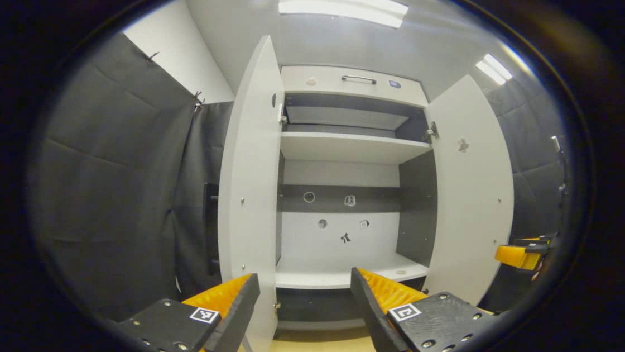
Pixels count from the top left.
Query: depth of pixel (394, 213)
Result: The camera is separated from pixel (394, 213) by 51.2 cm.
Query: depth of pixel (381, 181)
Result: The camera is separated from pixel (381, 181) by 53.0 cm.
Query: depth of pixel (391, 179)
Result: The camera is separated from pixel (391, 179) by 53.4 cm.
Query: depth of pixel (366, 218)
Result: The camera is separated from pixel (366, 218) by 50.1 cm.
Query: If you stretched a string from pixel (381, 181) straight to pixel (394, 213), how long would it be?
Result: As the crow flies, pixel (381, 181) to pixel (394, 213) is 12.3 cm.
